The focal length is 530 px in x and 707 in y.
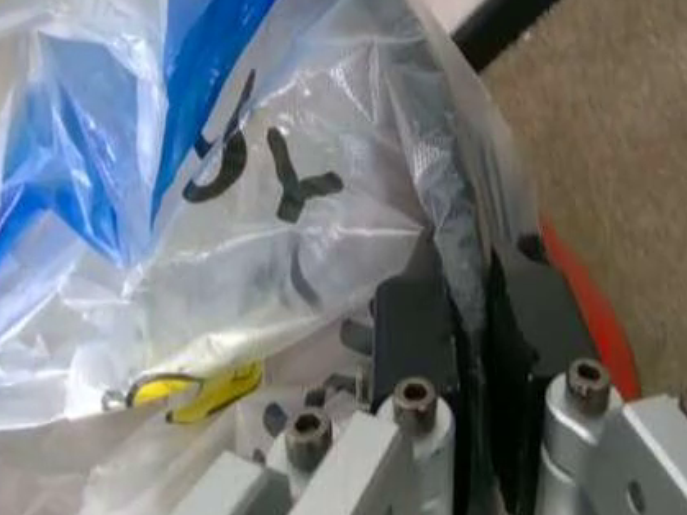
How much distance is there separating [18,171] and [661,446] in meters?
0.17

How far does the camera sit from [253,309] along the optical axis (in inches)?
5.95

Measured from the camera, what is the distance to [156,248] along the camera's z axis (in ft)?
0.49

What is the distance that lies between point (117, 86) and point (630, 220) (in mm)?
366

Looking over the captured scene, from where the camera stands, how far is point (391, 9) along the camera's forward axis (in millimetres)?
121

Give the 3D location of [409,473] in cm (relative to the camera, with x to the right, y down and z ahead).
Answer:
(1.0, 2.4, 7.8)

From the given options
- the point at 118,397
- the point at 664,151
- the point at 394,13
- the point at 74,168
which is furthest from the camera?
the point at 664,151

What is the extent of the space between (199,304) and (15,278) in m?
0.07

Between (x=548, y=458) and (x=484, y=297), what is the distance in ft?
0.11

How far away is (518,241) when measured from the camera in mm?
119

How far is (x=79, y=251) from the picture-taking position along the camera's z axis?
0.552ft

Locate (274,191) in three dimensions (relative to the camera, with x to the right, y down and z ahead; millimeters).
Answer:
(-17, -12, 137)

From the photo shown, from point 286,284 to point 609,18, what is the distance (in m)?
0.39

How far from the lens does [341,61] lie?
0.12m

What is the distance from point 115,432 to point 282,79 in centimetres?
10.2

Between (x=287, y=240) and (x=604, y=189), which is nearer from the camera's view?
(x=287, y=240)

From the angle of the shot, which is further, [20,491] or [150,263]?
[20,491]

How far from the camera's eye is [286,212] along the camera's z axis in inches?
5.44

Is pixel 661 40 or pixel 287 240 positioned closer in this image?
pixel 287 240

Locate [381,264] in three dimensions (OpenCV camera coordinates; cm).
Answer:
(1.0, 0.1, 13.4)

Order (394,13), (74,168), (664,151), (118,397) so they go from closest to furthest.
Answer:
(394,13) < (74,168) < (118,397) < (664,151)

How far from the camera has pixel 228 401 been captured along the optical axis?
158 millimetres

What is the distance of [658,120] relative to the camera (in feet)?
1.24
